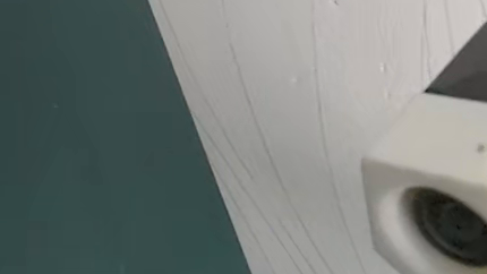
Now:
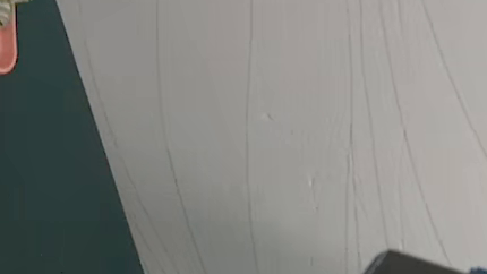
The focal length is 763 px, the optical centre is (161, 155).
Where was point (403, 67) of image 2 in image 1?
out of view
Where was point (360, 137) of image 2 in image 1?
[434, 17]
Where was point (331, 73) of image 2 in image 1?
out of view
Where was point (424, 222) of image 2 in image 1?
out of view
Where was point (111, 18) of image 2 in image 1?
out of view
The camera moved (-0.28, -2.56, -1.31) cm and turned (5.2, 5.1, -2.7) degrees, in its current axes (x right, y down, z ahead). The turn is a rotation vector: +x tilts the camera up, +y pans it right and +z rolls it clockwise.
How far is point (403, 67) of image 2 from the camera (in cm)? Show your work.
Match in image 1: out of view, so can't triangulate
Estimated depth ≈ 67.8 cm
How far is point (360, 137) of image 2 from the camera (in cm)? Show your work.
Match in image 1: (434, 17)
Lens distortion: small, but non-square pixels can throw off triangulation
Estimated depth ≈ 69.4 cm
